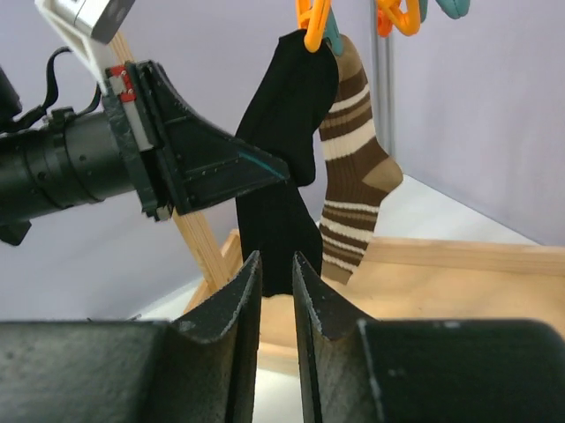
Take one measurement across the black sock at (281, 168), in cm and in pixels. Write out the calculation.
True size ~ 22.3 cm
Opposite edges: (270, 296), (294, 31)
Size in the image = sqrt((294 - 270)**2 + (296 - 31)**2) = 266 px
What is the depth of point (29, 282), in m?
0.571
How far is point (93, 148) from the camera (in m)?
0.209
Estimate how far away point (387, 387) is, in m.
0.030
